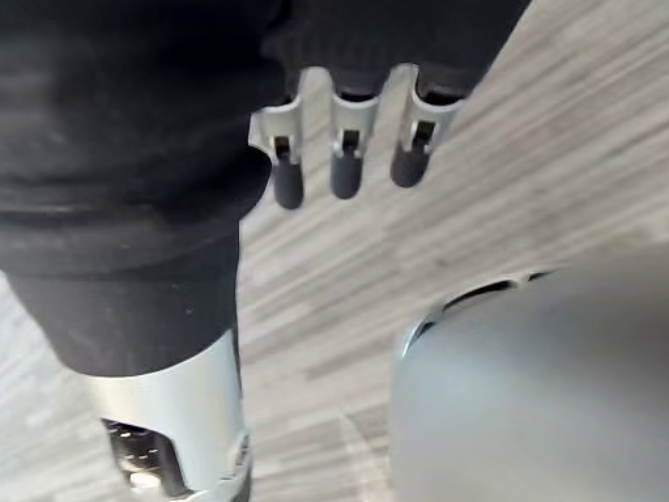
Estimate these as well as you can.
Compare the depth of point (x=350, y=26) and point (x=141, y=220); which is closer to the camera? point (x=141, y=220)
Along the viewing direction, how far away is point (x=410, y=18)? around 10.3 centimeters
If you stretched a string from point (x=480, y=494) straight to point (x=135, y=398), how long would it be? around 13.9 centimeters
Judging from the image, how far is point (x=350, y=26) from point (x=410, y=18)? around 1.6 centimeters
